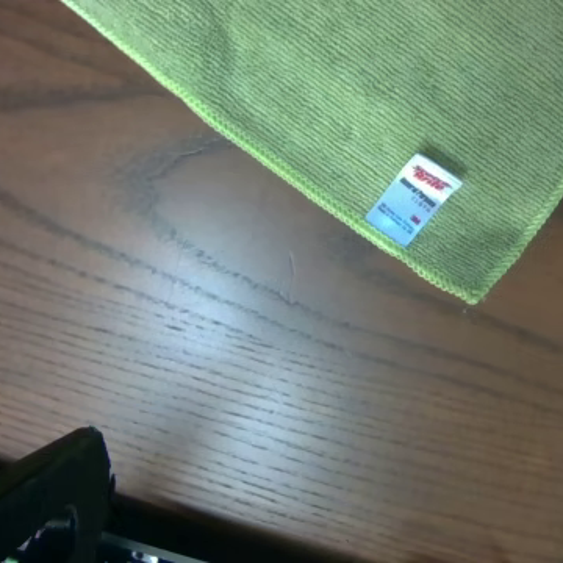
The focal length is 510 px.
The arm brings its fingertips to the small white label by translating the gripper 3cm right, 2cm up and 13cm forward.
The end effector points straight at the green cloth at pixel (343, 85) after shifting 0cm left and 6cm up.
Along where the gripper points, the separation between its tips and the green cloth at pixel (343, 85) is 14cm.
